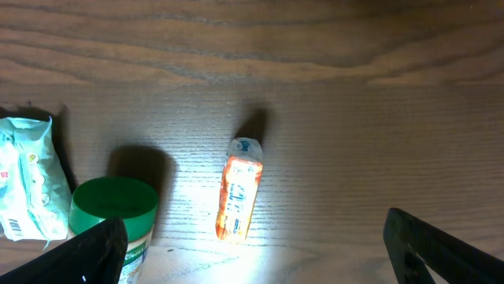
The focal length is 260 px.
Is the green lid positioned on the right of my jaws?
Options: Yes | No
No

How should the gripper move sideways to line up with the green packet: to the left or to the right?
Options: right | left
left

Is the gripper's fingertip position short of the green packet after moving 0.077 meters forward?
Options: Yes | No
Yes

